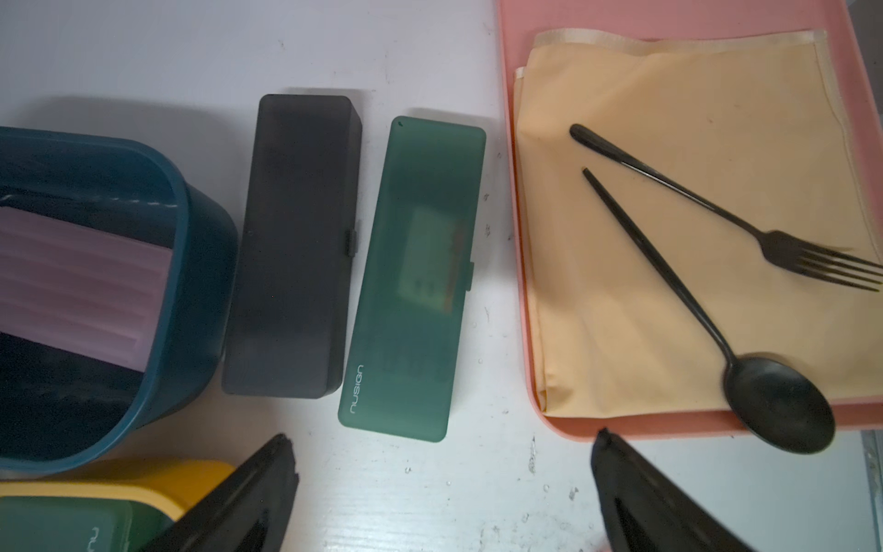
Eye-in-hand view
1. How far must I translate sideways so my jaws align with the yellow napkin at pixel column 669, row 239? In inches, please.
right: 6.3 inches
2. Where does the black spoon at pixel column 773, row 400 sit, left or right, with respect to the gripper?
right
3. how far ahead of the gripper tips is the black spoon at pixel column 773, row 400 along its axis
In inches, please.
3.0 inches
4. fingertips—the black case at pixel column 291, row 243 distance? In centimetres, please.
16.7 centimetres
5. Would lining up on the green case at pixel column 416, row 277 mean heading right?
no
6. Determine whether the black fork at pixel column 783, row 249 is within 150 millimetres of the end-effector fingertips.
no
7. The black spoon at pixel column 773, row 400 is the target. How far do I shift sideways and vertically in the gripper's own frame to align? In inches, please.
right: 8.0 inches / down: 2.5 inches
